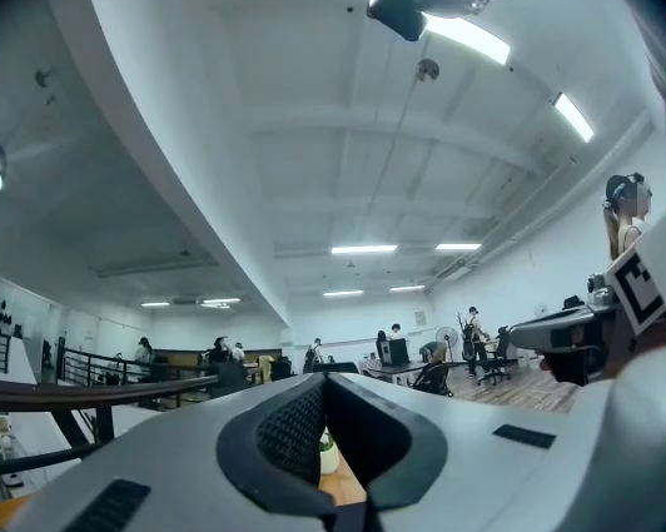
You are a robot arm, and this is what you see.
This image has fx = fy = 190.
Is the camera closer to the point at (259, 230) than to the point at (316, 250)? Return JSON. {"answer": true}
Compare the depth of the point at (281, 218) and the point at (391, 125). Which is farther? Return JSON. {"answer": "point at (281, 218)"}
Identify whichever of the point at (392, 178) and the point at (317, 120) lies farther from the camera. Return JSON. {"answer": "point at (392, 178)"}
